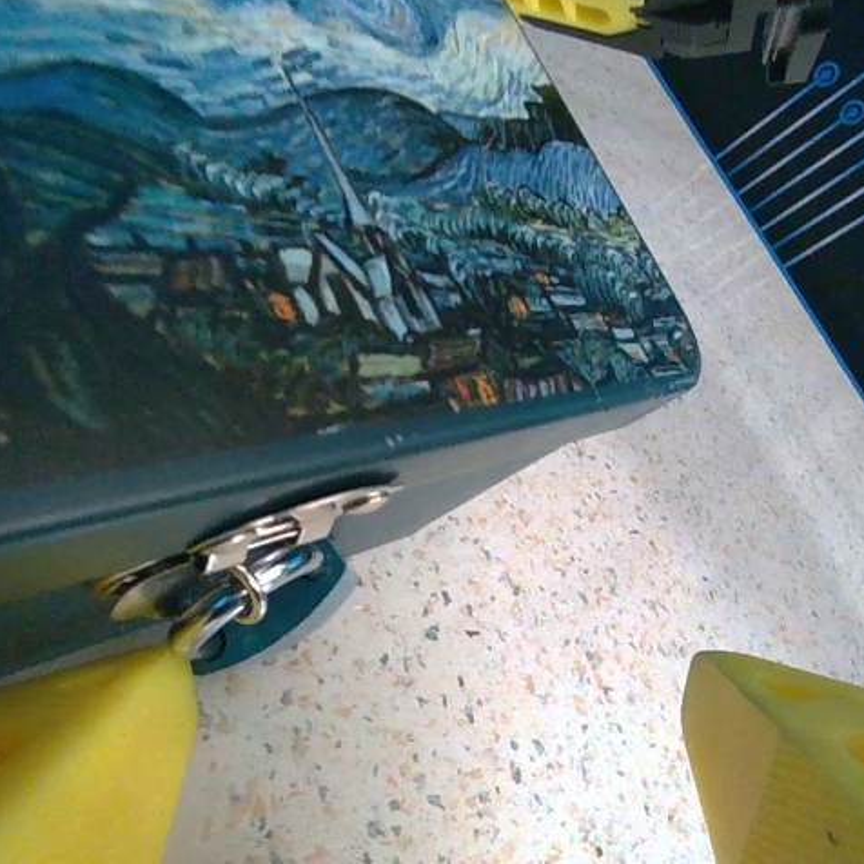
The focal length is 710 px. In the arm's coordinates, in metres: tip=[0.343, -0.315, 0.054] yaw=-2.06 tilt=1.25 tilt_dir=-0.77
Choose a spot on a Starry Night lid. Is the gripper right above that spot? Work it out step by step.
Starry Night lid: at (164, 227)
Spot straight below the gripper: (276, 748)
Error right in the picture ≈ -0.055 m
Error up in the picture ≈ 0.017 m
Picture right, in the arm's axes = (cos(yaw), sin(yaw)) = (cos(-2.06), sin(-2.06)) = (-0.470, -0.883)
Picture up, in the arm's axes = (-sin(yaw), cos(yaw)) = (0.883, -0.470)
Move = error right × picture right + error up × picture up = -0.055 × (-0.470, -0.883) + 0.017 × (0.883, -0.470) = (0.041, 0.041) m
Goal = tip + move = (0.343, -0.315) + (0.041, 0.041) = (0.384, -0.274) m
Distance to move = √(0.041² + 0.041²) = 0.058 m
Lined up (within 0.02 m)? 0.058 ≥ 0.02, so no
